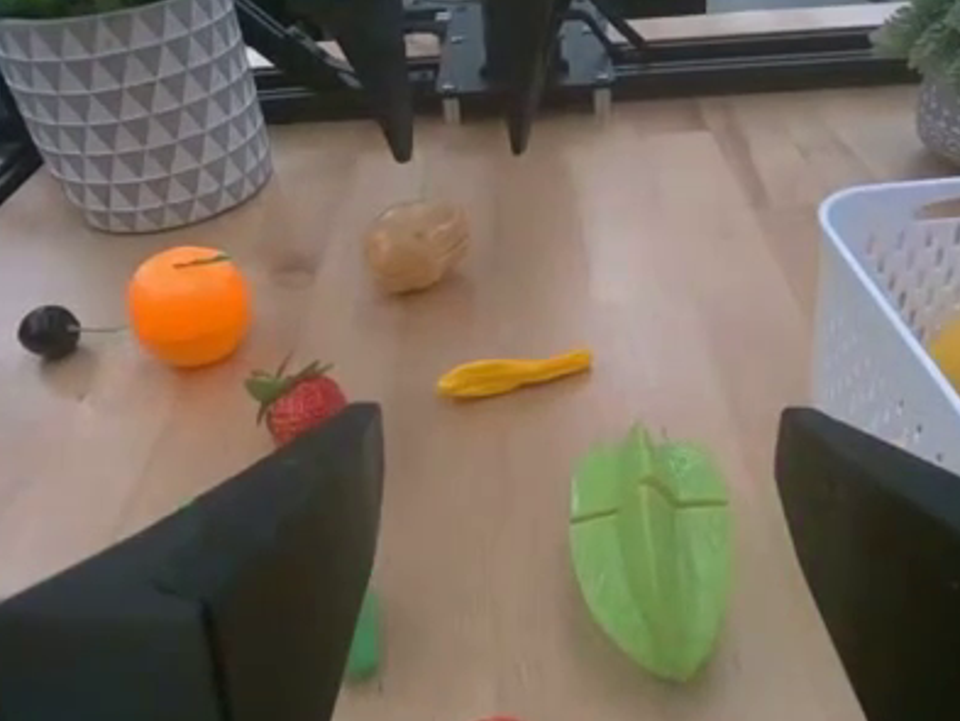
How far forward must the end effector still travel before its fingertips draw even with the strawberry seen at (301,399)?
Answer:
17.8 cm
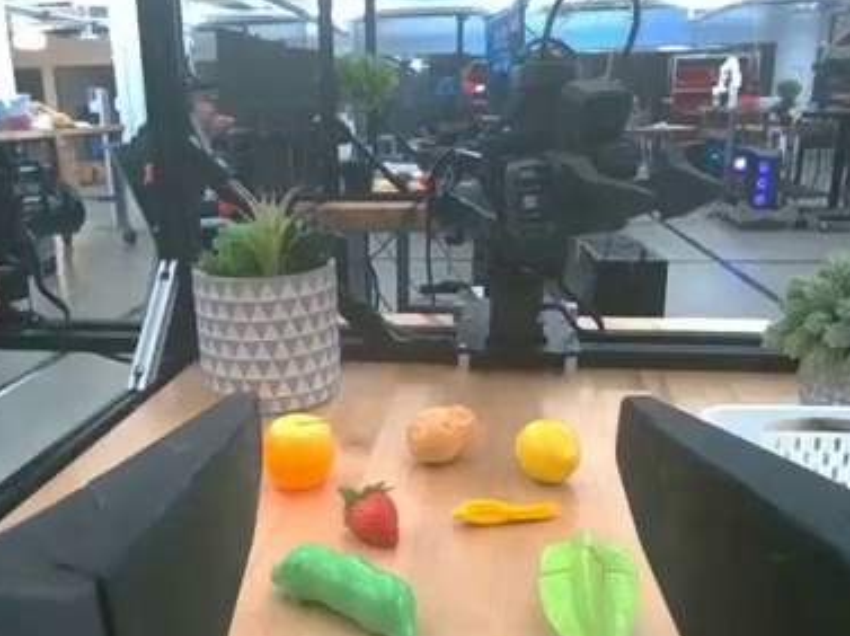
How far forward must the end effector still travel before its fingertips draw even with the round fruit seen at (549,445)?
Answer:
35.0 cm
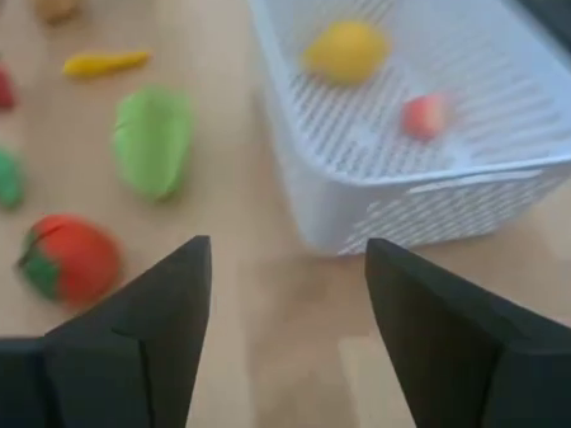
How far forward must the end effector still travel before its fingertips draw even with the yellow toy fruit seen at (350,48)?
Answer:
21.8 cm
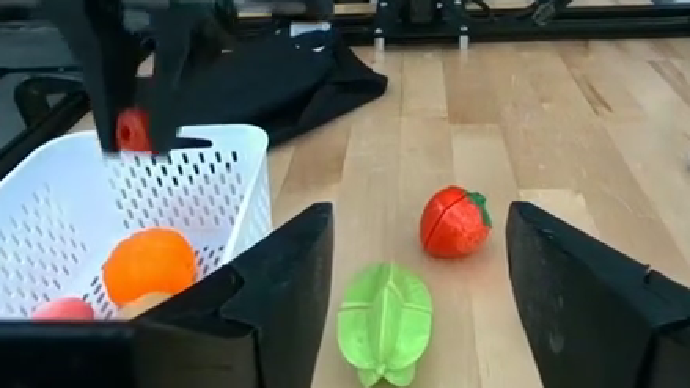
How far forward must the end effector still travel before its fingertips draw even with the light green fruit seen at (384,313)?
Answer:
11.3 cm
